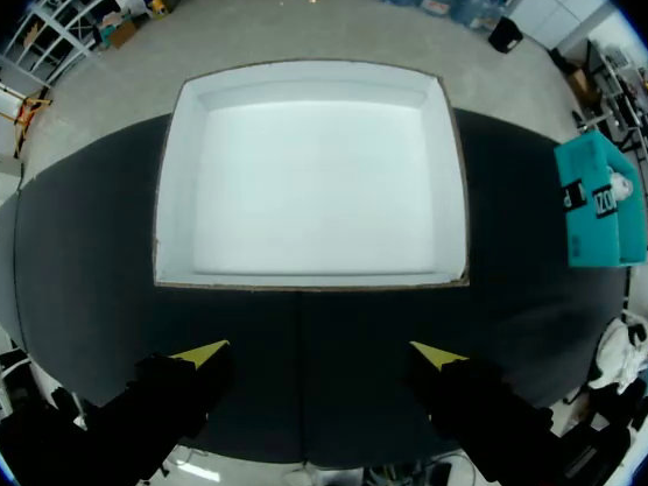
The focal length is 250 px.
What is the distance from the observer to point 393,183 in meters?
0.357

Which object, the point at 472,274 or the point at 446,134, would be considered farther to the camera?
the point at 472,274

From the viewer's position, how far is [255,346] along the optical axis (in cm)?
34.4

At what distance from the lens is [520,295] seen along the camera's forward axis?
349 mm

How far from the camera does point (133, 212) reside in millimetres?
352

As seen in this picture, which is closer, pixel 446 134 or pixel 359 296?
pixel 446 134

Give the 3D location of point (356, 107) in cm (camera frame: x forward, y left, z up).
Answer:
(36.2, -5.3, 22.4)

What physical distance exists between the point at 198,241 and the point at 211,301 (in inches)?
3.73

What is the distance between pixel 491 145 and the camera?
0.363m

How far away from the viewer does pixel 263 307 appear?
347 mm

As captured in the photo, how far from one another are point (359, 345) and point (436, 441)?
29.9 cm

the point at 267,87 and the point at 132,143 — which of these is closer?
the point at 267,87

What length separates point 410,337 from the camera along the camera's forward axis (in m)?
0.346

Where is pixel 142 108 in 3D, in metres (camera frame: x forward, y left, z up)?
(0.401, 0.427, 0.325)

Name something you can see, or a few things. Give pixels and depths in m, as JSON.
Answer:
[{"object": "white box", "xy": [310, 177], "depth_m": 0.356}]

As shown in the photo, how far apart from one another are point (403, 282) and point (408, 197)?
0.503ft

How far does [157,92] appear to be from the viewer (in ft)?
1.332

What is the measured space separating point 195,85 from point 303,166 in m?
0.218
